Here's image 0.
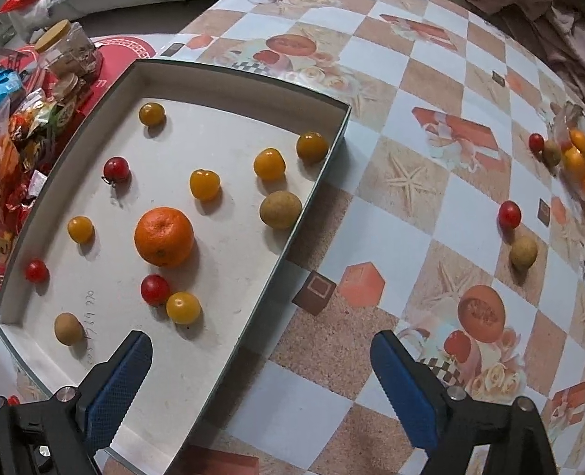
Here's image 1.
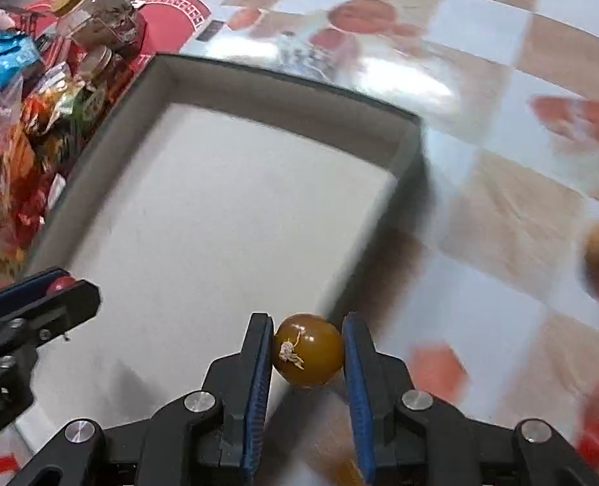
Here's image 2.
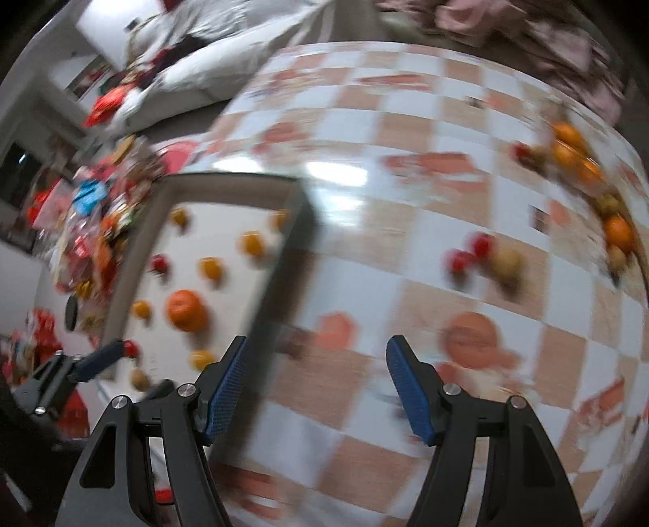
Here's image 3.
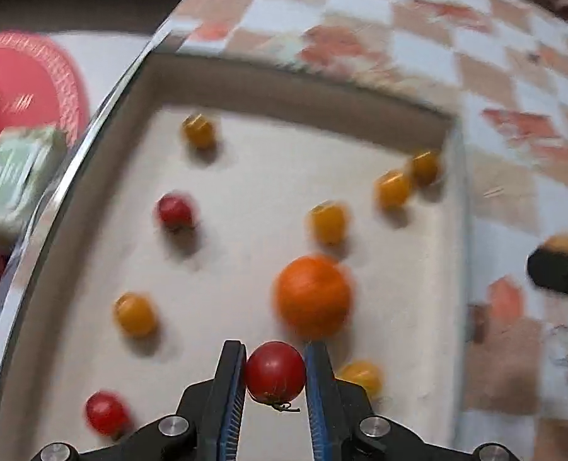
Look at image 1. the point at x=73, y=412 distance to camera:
225 mm
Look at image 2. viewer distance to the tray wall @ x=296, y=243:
204 mm
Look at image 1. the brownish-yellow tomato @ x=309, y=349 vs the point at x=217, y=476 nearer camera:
the point at x=217, y=476
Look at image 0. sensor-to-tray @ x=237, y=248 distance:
187 mm
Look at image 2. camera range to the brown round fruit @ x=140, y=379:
196 mm
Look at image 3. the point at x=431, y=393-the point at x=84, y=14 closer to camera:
the point at x=431, y=393
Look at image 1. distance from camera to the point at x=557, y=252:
166 mm
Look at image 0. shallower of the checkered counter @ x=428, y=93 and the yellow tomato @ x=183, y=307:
the yellow tomato
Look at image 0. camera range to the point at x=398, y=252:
189 mm
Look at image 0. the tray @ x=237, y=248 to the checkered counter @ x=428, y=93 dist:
230 mm
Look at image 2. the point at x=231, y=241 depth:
233 mm
